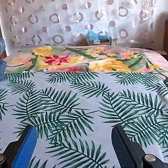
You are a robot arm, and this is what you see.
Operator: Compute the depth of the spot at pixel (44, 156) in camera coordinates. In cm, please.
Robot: 24.4
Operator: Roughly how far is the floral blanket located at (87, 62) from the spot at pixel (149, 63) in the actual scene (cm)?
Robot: 50.9
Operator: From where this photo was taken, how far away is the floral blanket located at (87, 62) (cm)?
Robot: 119.6
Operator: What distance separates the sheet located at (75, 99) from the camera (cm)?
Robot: 38.3
